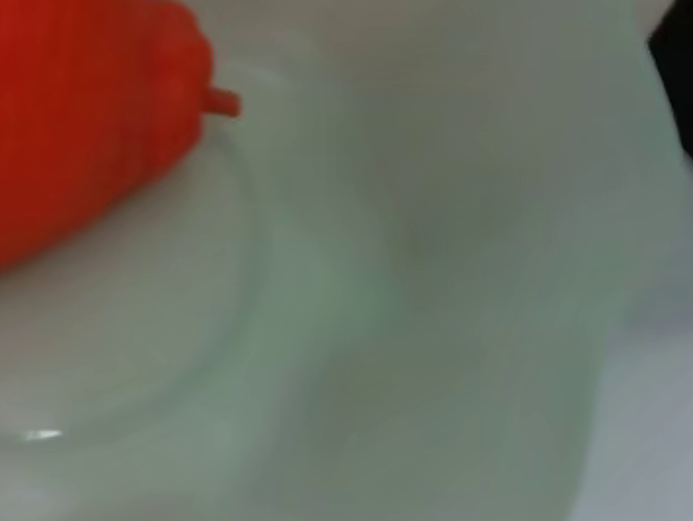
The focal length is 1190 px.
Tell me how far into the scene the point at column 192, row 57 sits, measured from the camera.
0.233 m

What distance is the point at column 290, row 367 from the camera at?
0.236 m

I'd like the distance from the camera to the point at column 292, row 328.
0.241 m

